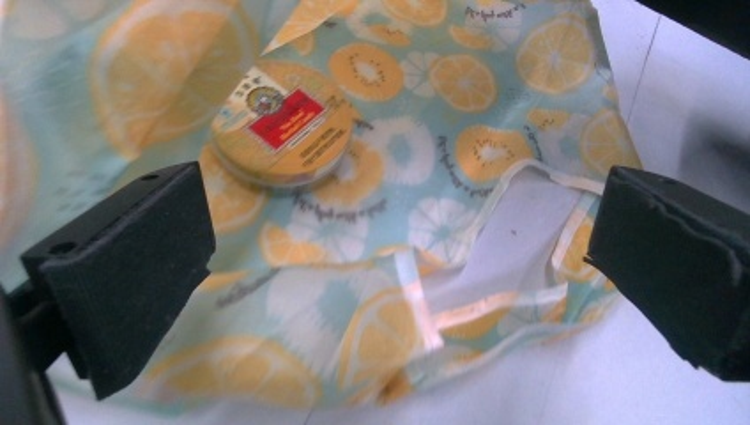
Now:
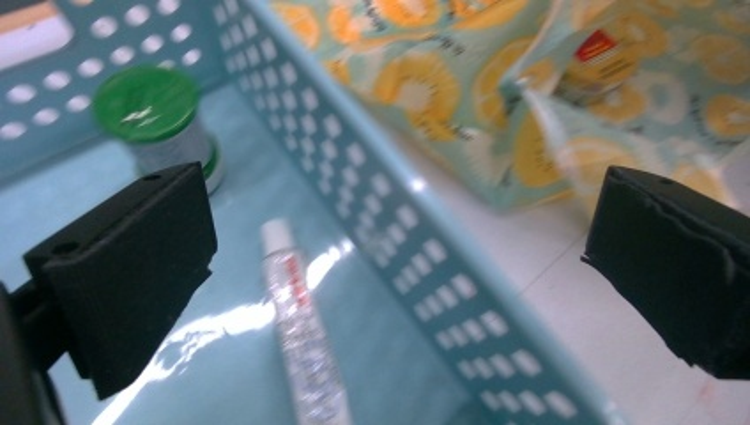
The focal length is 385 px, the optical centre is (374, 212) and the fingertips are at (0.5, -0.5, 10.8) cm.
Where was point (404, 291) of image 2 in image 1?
out of view
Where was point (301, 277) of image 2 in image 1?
out of view
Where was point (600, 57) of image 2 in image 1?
[302, 133]
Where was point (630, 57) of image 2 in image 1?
[343, 121]
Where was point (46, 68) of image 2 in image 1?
out of view
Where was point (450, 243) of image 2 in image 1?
out of view
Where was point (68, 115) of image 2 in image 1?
out of view
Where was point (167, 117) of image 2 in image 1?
out of view
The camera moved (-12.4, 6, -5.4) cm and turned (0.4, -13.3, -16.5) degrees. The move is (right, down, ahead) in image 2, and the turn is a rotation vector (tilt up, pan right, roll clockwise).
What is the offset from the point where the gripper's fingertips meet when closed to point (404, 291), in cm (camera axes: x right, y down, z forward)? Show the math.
Same point in image 1: out of view, so can't triangulate
Depth by eye ≈ 17.3 cm
Right of the camera = (x − centre x) × depth ÷ focal length = (404 − 374) × 17.3 ÷ 385 = 1.3 cm
Down from the camera = (y − centre y) × depth ÷ focal length = (291 − 212) × 17.3 ÷ 385 = 3.5 cm
From the fingertips = (right, down, depth) − fingertips = (1.3, 3.5, 17.3) − (0.5, -0.5, 10.8) = (0.8, 4.0, 6.5) cm
Would the fingertips close on that exact spot? no
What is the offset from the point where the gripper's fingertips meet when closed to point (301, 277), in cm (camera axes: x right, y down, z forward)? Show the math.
Same point in image 1: out of view, so can't triangulate
Depth by eye ≈ 16.8 cm
Right of the camera = (x − centre x) × depth ÷ focal length = (301 − 374) × 16.8 ÷ 385 = -3.2 cm
Down from the camera = (y − centre y) × depth ÷ focal length = (277 − 212) × 16.8 ÷ 385 = 2.8 cm
From the fingertips = (right, down, depth) − fingertips = (-3.2, 2.8, 16.8) − (0.5, -0.5, 10.8) = (-3.7, 3.3, 6.0) cm
Would the fingertips close on that exact spot? no
